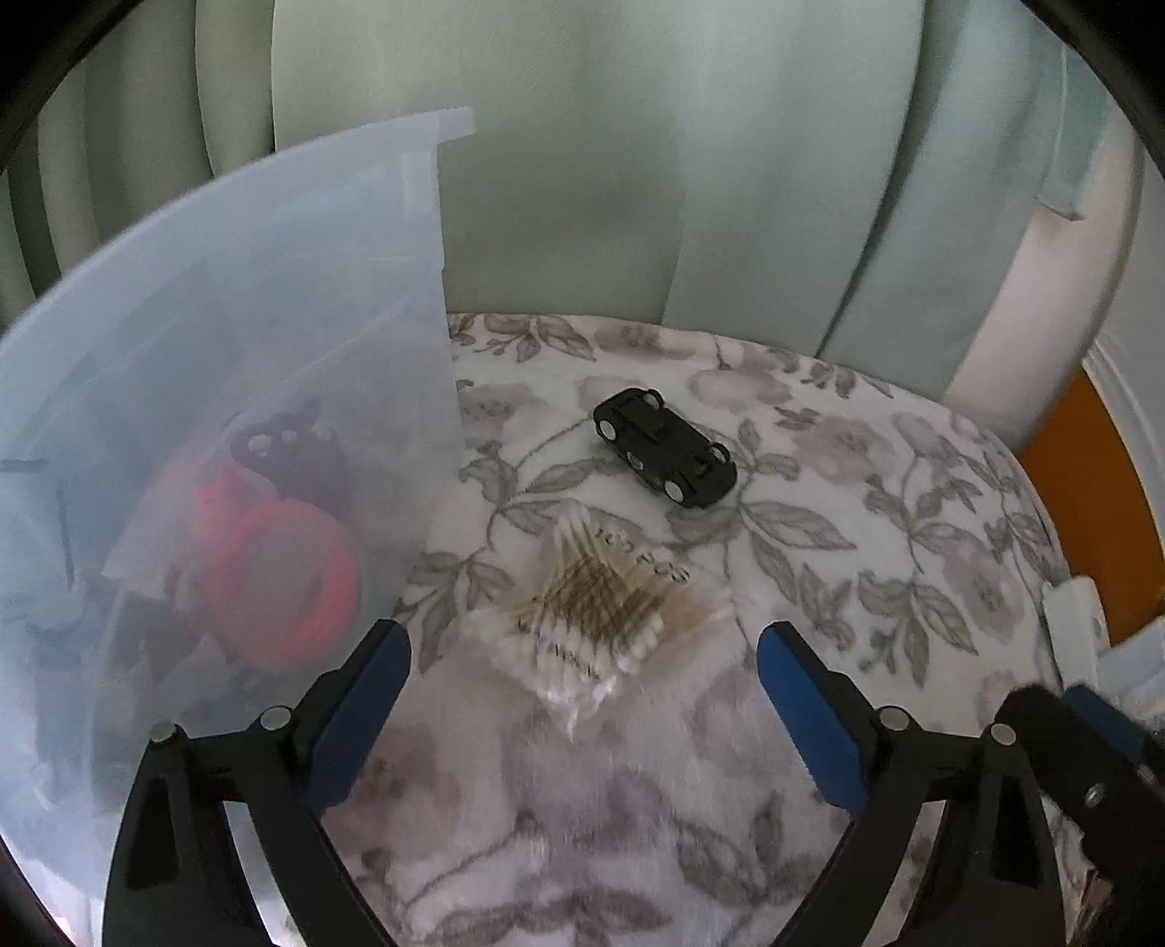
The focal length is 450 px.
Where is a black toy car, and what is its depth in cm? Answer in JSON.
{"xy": [663, 446], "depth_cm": 20.7}
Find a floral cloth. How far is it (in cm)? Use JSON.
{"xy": [838, 525], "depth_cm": 20.3}
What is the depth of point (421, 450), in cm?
17.3
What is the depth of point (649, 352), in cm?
28.6
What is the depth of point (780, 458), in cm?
23.1
